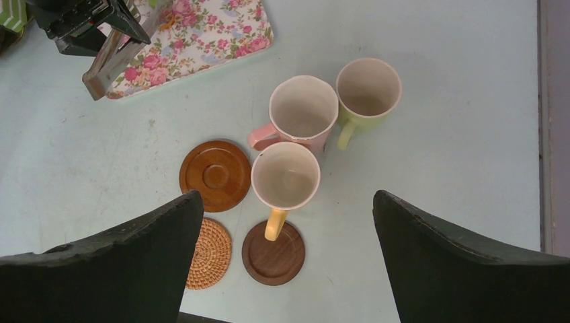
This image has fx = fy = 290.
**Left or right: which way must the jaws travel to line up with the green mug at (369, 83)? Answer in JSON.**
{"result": "right"}

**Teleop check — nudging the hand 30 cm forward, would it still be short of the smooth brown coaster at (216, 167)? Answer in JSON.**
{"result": false}

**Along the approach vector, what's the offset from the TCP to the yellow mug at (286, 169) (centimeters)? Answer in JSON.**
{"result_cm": 17.2}

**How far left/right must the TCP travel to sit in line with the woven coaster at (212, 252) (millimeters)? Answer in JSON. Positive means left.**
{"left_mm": 107}

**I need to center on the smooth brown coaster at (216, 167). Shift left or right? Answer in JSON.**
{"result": "left"}

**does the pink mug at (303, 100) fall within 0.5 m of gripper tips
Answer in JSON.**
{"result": true}

